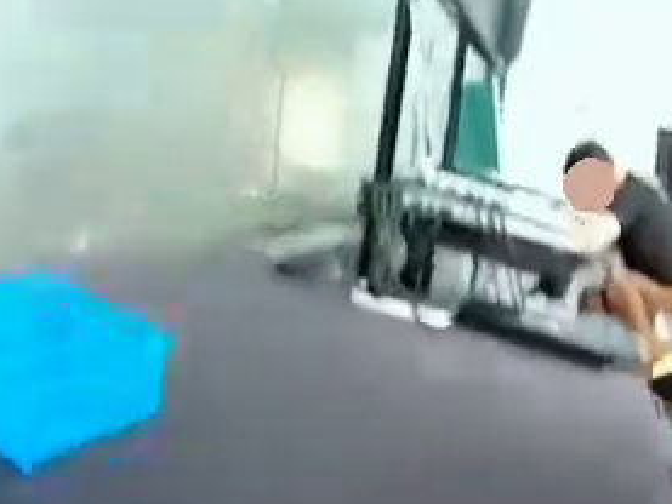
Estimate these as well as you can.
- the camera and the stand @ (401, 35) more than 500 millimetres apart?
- Yes
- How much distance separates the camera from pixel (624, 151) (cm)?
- 326 centimetres
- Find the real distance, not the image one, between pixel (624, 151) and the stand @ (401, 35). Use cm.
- 318 centimetres
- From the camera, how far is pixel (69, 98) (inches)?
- 22 inches
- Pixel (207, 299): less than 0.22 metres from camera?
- No
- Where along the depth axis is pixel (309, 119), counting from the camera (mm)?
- 1117 millimetres
